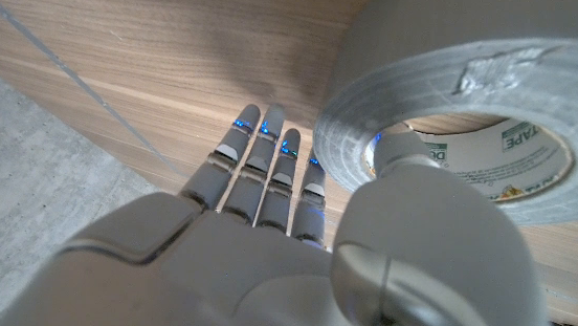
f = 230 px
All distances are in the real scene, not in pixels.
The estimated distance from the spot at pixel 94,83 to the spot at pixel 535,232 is 0.440 m.
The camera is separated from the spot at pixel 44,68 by 0.226 m.
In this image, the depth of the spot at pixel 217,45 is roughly 0.141 m.
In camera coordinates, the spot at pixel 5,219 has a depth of 0.388 m.
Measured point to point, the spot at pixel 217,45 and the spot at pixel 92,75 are 0.157 m apart.
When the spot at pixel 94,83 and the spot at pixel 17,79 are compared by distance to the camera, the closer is the spot at pixel 94,83.
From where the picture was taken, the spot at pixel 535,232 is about 0.229 m away.
